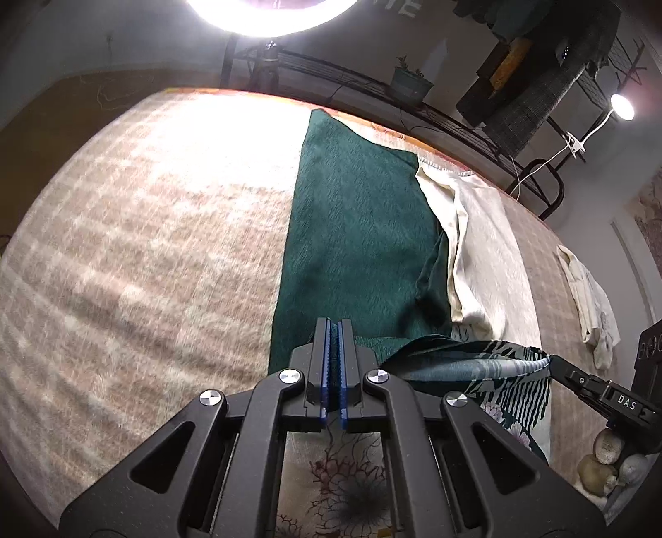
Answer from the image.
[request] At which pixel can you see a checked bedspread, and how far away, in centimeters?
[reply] 145,248, 13.1 centimetres
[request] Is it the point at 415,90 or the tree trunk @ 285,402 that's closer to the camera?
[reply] I can't find the tree trunk in this picture.
